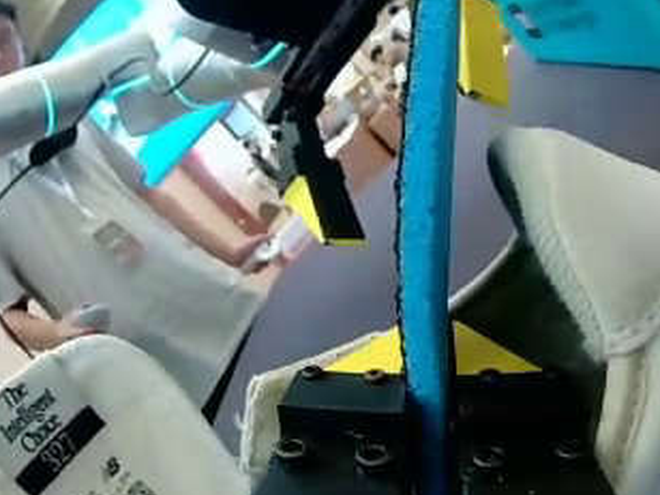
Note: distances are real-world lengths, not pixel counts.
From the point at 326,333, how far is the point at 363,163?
2.34m

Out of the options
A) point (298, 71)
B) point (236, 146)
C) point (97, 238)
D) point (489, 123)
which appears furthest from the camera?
point (236, 146)

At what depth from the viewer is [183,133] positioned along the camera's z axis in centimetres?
146.9

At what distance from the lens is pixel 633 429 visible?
6.0 cm

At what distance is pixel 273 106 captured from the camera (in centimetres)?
23.0

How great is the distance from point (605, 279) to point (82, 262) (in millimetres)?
903

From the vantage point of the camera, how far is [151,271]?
0.87 metres

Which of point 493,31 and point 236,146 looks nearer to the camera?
point 493,31

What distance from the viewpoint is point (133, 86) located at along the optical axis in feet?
2.02

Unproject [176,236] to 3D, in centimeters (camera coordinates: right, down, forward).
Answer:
(-32.6, -1.2, 92.4)

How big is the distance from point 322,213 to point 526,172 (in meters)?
0.12

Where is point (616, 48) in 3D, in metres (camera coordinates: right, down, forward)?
(0.239, -0.165, 0.298)

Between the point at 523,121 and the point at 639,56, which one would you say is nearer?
the point at 639,56

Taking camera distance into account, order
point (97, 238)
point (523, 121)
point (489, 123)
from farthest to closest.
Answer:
point (97, 238)
point (489, 123)
point (523, 121)

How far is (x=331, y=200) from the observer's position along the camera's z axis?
19.7 cm

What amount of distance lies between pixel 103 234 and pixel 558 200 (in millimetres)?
901

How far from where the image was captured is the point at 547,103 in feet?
1.35

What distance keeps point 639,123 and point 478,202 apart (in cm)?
16.8

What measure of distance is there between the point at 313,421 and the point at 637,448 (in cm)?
5.6

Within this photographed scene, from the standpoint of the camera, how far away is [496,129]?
493 millimetres

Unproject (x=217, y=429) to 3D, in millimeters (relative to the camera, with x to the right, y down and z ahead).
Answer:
(-157, 243, 555)

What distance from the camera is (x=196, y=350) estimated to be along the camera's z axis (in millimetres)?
891

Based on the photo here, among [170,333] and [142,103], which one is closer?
[142,103]
